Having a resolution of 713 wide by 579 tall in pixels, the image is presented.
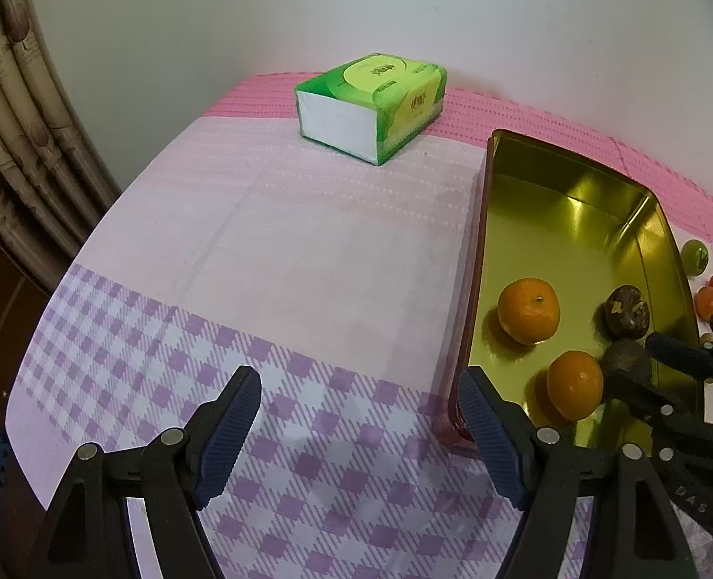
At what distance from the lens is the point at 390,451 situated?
156mm

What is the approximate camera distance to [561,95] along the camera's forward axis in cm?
31.5

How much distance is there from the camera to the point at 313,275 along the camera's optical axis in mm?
216

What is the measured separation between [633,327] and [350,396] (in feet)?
0.65

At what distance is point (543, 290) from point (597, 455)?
0.12 metres

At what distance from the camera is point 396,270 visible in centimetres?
21.6

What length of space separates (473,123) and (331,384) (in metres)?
0.32

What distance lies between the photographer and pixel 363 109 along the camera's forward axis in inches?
9.24

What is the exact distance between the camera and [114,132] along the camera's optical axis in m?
0.62

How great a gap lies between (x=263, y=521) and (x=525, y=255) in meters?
0.24

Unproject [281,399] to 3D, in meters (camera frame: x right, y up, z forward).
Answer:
(-0.042, -0.062, 0.173)

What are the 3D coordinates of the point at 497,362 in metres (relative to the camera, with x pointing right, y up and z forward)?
(0.085, -0.045, 0.180)

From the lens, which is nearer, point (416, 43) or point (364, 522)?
point (364, 522)

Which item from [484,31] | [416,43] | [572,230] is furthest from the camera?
[416,43]

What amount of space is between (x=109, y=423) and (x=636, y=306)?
1.225ft

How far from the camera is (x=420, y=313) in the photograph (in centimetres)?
19.9

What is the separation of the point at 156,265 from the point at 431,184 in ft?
0.78

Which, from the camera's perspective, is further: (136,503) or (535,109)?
(535,109)

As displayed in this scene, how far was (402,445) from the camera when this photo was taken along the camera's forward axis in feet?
0.52

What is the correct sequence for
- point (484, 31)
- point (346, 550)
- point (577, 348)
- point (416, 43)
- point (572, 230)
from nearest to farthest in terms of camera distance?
point (346, 550) → point (577, 348) → point (572, 230) → point (484, 31) → point (416, 43)

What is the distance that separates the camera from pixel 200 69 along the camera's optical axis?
43.7cm

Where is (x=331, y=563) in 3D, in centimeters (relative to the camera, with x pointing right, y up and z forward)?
(-1.4, -14.3, 12.4)

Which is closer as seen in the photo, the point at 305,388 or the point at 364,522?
the point at 364,522
